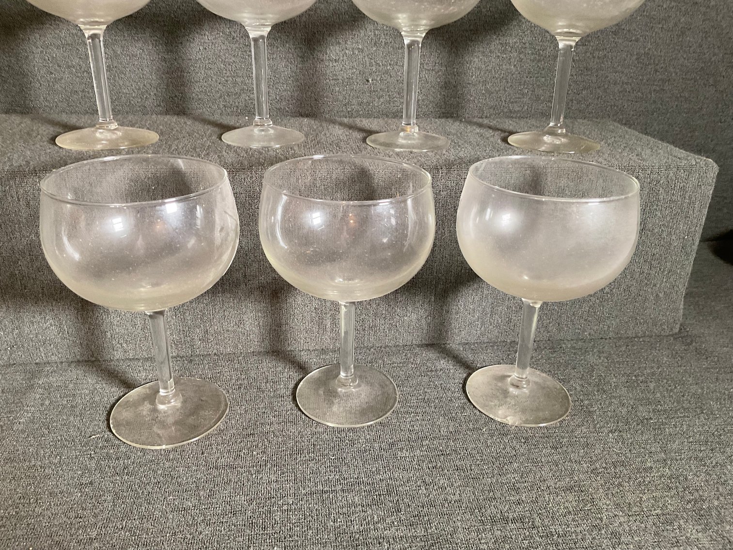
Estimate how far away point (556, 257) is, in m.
0.366
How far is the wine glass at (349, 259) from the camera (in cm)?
42.2
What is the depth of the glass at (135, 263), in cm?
39.4
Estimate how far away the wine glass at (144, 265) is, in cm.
39.4
